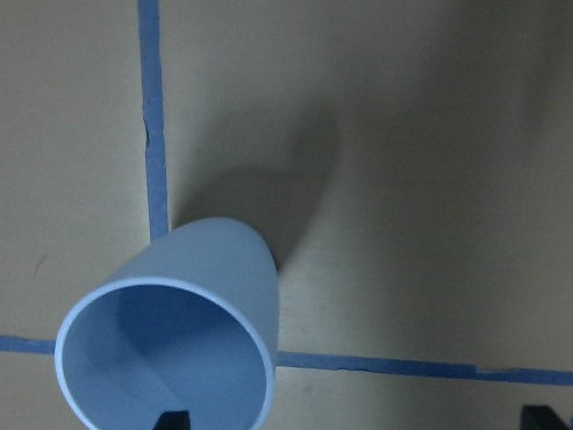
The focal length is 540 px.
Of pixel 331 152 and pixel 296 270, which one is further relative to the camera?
pixel 296 270

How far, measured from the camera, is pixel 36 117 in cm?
27.9

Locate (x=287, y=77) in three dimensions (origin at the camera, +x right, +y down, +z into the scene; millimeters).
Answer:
(1, -66, 261)

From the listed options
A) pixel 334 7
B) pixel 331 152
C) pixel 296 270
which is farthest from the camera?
pixel 296 270

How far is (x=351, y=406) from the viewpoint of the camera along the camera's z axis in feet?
1.034

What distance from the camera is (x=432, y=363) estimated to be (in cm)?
30.2

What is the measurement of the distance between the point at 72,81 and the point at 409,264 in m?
0.195

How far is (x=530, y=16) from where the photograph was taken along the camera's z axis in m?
0.243

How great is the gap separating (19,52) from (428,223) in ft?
0.723

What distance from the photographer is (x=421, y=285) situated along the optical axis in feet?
0.944

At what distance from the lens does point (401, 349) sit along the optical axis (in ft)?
0.986

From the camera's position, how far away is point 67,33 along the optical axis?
0.870 feet

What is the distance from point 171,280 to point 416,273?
147mm

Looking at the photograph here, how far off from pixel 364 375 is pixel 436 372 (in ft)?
0.135

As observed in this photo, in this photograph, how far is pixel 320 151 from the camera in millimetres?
271

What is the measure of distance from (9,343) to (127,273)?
173 mm

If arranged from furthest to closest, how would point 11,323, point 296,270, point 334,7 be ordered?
1. point 11,323
2. point 296,270
3. point 334,7

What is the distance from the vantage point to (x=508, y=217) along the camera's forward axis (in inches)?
10.70

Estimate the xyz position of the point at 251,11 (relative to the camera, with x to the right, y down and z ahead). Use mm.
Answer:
(-16, -95, 254)

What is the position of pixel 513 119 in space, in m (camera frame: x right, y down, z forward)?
(0.110, -0.046, 0.257)

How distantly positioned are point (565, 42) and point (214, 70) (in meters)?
0.165

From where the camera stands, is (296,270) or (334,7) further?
(296,270)

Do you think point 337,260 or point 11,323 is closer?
point 337,260
